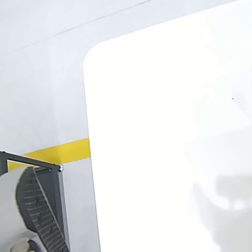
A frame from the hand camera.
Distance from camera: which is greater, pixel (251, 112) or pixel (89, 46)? pixel (89, 46)
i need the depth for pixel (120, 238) 45.4 cm
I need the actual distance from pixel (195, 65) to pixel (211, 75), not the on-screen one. 3.6 cm
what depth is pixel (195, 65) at 50.6 cm
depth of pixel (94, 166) 51.8 cm
